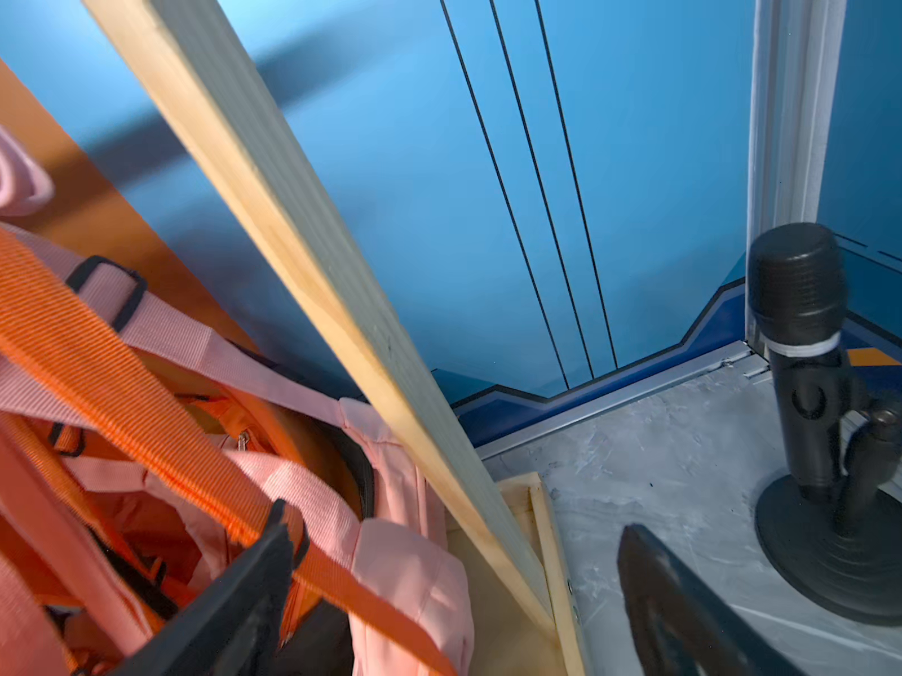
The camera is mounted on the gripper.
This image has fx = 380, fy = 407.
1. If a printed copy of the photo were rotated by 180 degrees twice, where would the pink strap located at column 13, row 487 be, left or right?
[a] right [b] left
b
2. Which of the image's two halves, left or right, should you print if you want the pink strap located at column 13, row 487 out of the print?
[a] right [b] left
a
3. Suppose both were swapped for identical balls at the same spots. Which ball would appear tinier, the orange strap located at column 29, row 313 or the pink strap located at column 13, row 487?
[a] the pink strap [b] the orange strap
a
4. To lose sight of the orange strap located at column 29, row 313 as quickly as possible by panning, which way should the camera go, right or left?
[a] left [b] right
b
